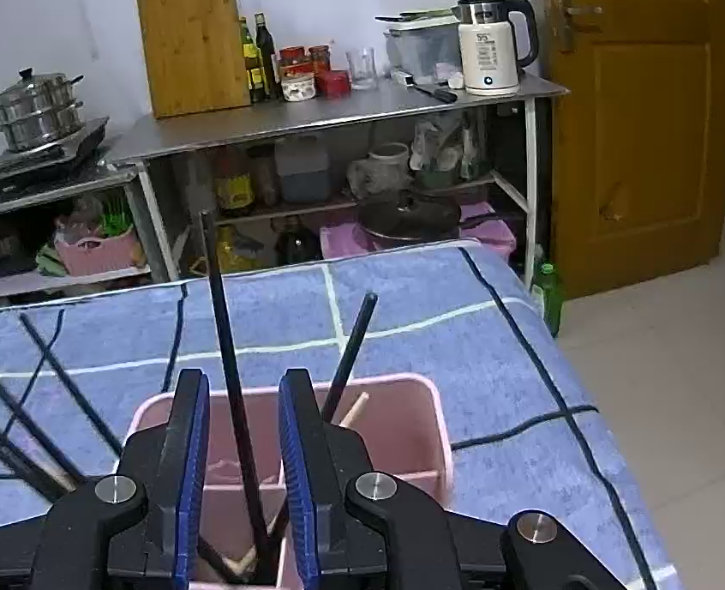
Depth reading at point (668, 140)? Roughly is fine.
Somewhere near 1.5 m.

which one closer to camera, point (3, 126) or the bin located at (402, 388)?
The bin located at (402, 388) is closer to the camera.

From the camera's point of view, is point (664, 319) more than 3.7 m away? Reply YES or NO.
NO

Can you estimate how far point (664, 319) is from the bin located at (402, 388)? Roughly is fine.
Just about 1.6 m.

Point (173, 62) — depth? Roughly is fine.
Its depth is about 1.4 m.

Point (680, 307) closer than point (67, 385)? Reply YES or NO.
NO

How far would I have to move to get from point (680, 307) to point (3, 126) in a straight line? Roughly is fine.
About 2.2 m.

